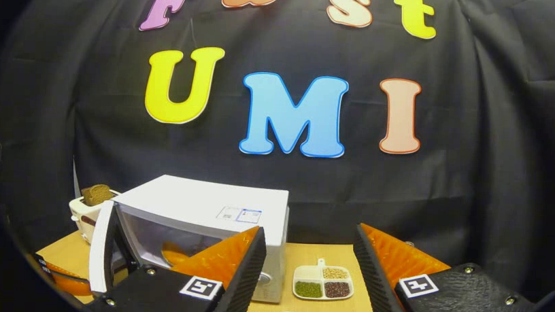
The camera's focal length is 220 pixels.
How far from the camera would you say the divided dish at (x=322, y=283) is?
0.462 meters

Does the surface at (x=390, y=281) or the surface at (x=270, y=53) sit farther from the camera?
the surface at (x=270, y=53)

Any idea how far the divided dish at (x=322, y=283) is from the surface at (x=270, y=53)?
0.777 meters

